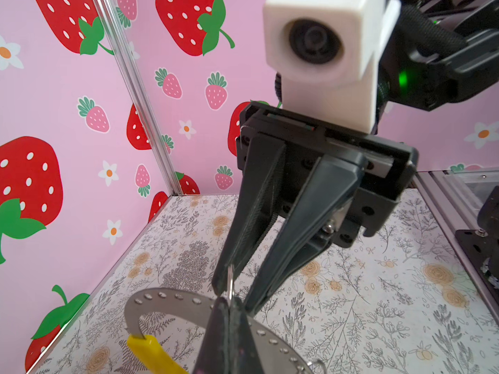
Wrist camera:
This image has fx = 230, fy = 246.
You point straight at the yellow segment after moving 44 mm to the left and 52 mm down.
Only counting the approach direction, the yellow segment is forward of the fingertip plane by 17 mm.
